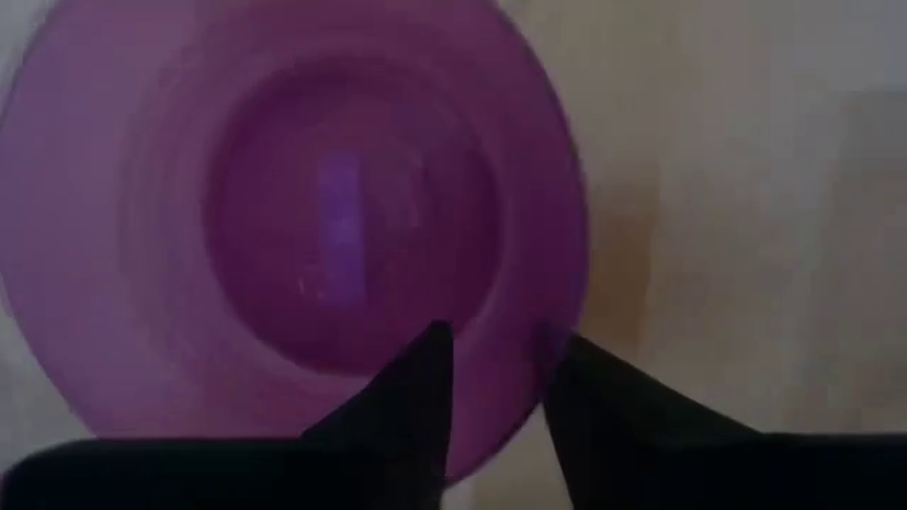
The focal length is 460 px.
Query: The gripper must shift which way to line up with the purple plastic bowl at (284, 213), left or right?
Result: Left, I think.
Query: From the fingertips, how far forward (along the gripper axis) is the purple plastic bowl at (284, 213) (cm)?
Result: Around 3.2 cm forward.
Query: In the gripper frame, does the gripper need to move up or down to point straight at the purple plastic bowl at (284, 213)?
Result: Shift up.
